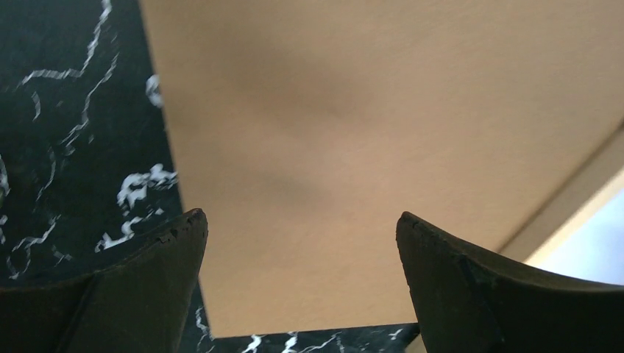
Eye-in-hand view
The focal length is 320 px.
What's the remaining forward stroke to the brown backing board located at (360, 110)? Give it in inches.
3.1 inches along the approach axis.
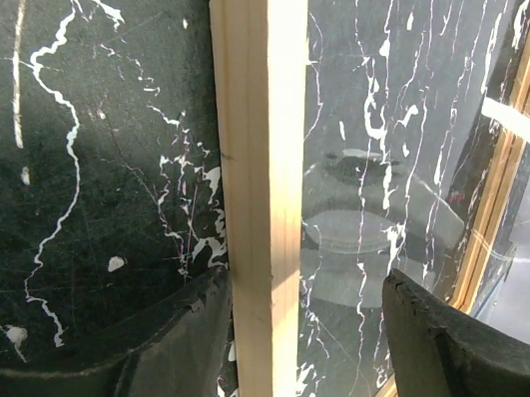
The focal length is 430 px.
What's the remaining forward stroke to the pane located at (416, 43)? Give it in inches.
4.3 inches along the approach axis.
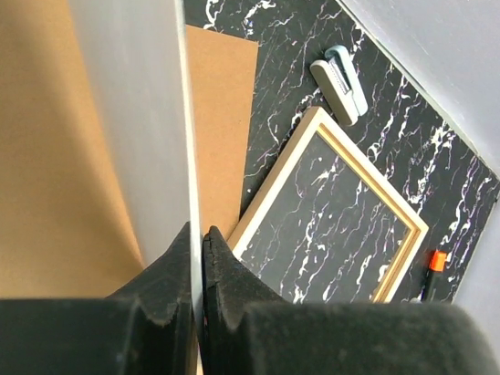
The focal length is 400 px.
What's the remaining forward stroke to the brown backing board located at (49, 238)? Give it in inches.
5.3 inches along the approach axis.
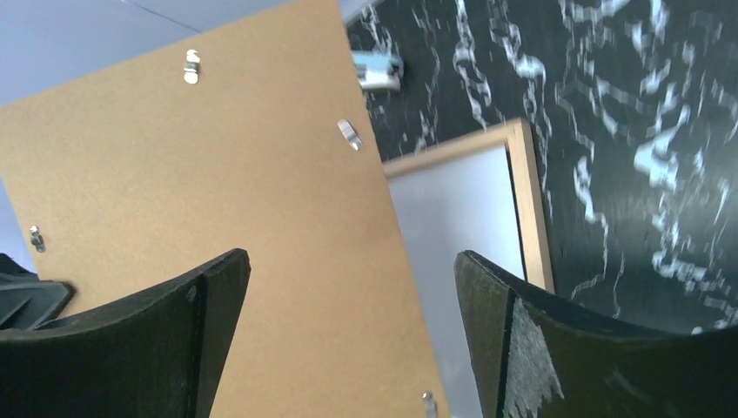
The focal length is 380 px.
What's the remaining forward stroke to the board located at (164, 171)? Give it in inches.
4.9 inches along the approach axis.
